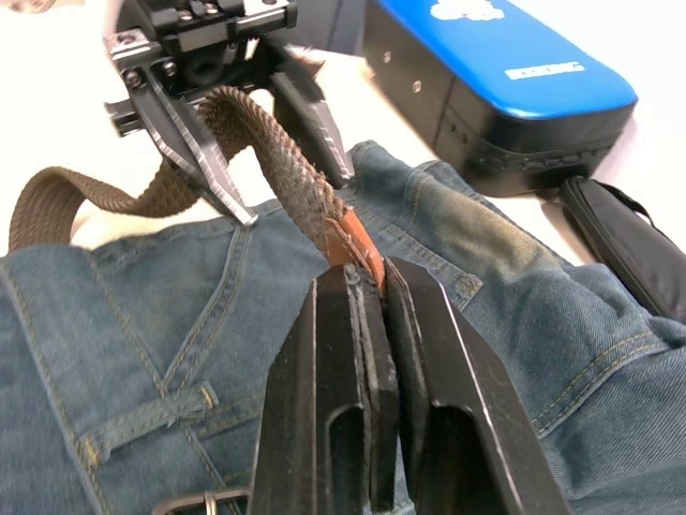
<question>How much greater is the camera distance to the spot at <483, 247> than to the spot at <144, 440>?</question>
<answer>7.9 cm</answer>
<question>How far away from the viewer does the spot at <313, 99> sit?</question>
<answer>18.1 cm</answer>
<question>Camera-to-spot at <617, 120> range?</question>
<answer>47.0 cm</answer>
